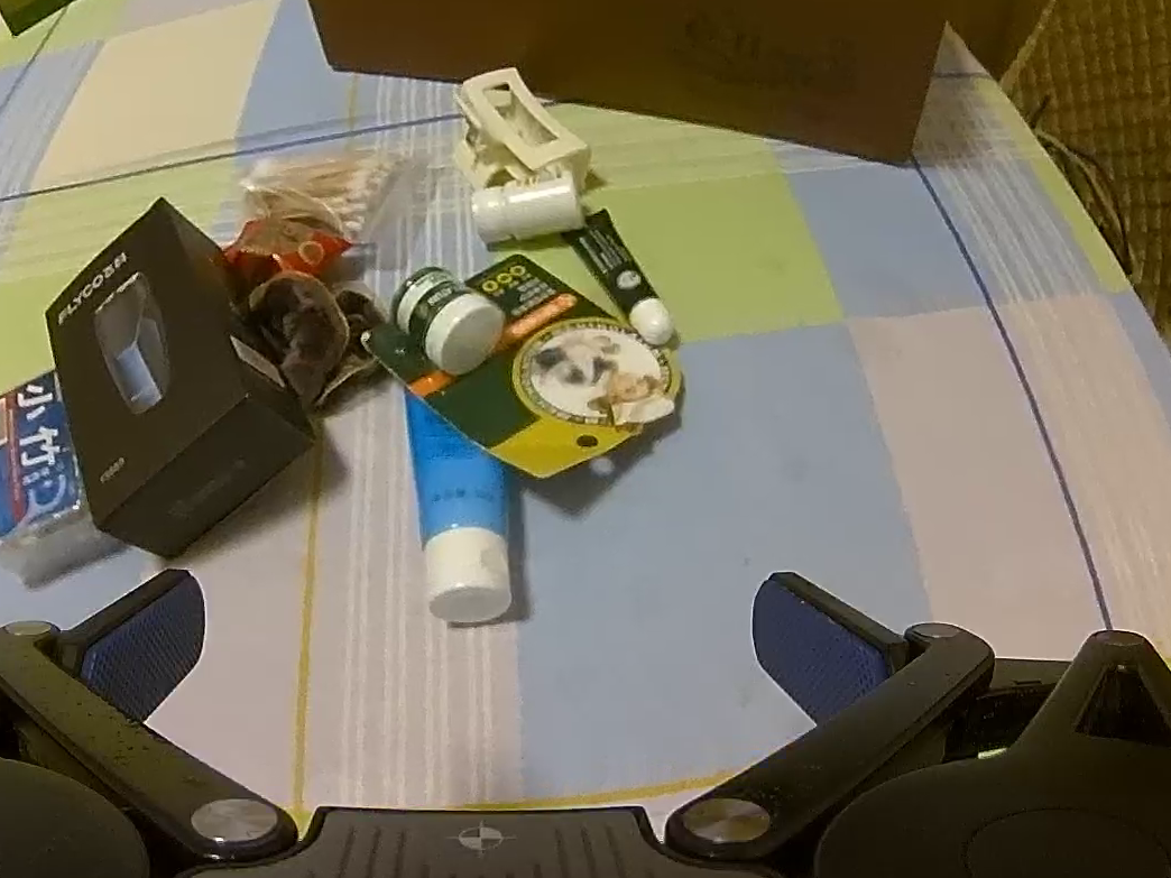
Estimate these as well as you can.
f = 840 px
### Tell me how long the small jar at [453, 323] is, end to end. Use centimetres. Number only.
4.3

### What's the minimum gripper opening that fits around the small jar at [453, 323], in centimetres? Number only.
3.0

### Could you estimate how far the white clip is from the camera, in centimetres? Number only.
39.2

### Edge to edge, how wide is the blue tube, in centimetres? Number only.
3.0

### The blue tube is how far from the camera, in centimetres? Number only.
29.0

